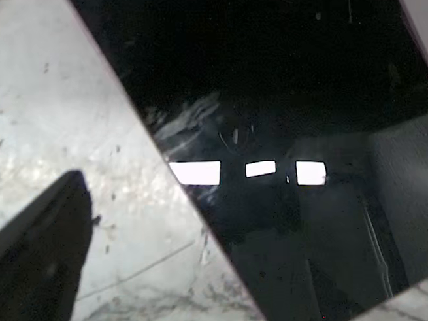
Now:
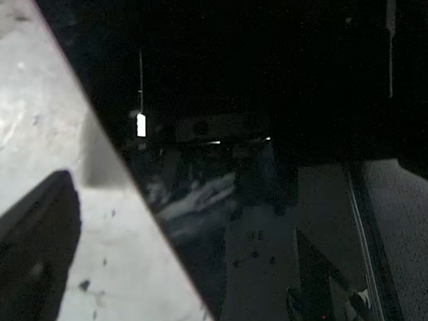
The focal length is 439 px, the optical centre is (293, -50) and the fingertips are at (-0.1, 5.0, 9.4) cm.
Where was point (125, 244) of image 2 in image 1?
[130, 177]
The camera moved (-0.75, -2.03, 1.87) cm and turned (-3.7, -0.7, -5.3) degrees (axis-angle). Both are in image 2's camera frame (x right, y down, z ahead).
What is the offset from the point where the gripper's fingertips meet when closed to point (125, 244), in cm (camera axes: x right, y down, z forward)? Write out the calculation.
In image 1: (130, 177)
Lens distortion: small
Corrected for the turn = (130, 177) rotated by (3.7, 0.7, 5.3) degrees = (122, 126)
Parallax in y = 126 - 244 = -118 px
Pixels from centre = 126 - (-50) = 176 px
Depth = (focal length × move down - pixels from centre × move ahead) / parallax = (439 × (-2.03) - 176 × 1.87) / (-118) = (-891.17 - 329.12) / (-118) = -1220.29 / (-118) = 10.3 cm
Right of the camera ≈ -3.9 cm
Down from the camera ≈ 6.5 cm
Offset = (right, down, depth) - fingertips = (-3.9, 6.5, 10.3) - (-0.1, 5.0, 9.4) = (-3.8, 1.5, 0.9) cm
Would closing now pinch that exact spot? maybe
